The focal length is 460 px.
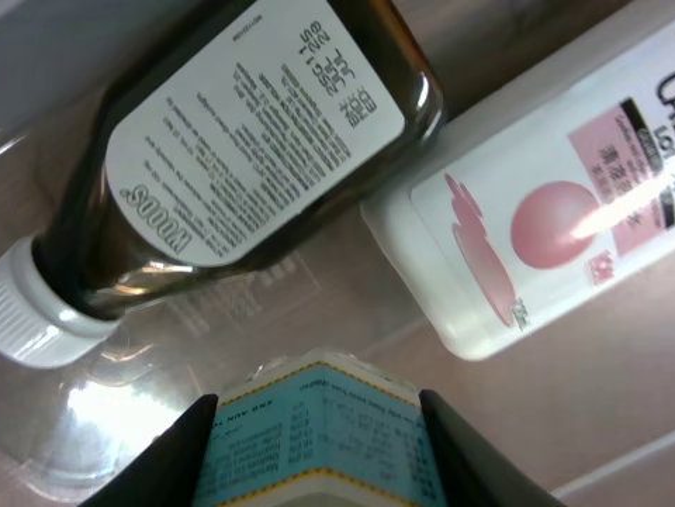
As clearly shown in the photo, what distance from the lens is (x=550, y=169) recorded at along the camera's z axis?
10.5 cm

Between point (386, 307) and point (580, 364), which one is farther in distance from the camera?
point (580, 364)

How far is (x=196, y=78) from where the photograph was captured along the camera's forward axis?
0.083m

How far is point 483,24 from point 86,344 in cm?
12.9

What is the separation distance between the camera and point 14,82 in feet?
0.362

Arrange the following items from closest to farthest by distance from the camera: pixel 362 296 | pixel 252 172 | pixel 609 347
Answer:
pixel 252 172 → pixel 362 296 → pixel 609 347

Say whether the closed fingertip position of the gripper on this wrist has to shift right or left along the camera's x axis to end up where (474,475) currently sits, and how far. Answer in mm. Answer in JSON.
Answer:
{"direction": "right", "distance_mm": 22}

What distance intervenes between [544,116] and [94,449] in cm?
17.7

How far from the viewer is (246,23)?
3.19 inches

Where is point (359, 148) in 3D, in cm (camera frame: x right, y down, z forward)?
(0.4, -2.1, 9.3)

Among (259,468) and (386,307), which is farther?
(386,307)

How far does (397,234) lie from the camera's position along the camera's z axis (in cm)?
11.0

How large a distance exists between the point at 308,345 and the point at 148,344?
5.2 centimetres

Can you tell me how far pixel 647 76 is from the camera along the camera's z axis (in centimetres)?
10.1

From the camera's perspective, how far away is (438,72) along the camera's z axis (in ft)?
0.407

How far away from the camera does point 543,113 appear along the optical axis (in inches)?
4.08

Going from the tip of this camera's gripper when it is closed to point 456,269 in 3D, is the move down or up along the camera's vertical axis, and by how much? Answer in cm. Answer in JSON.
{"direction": "up", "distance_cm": 3.0}

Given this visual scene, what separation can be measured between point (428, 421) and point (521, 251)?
0.163ft

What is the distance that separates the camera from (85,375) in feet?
0.483

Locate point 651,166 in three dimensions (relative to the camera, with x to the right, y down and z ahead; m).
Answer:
(0.072, -0.020, 0.107)

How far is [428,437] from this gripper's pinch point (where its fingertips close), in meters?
0.024

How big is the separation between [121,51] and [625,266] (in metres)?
0.139

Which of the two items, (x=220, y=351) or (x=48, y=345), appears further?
(x=220, y=351)

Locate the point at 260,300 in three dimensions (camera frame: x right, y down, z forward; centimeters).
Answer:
(-2.5, 1.5, 14.5)

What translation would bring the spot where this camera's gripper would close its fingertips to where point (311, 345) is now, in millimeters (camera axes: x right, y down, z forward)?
(-5, -3, 60)

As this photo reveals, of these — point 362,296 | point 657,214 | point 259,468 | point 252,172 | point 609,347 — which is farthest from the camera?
point 609,347
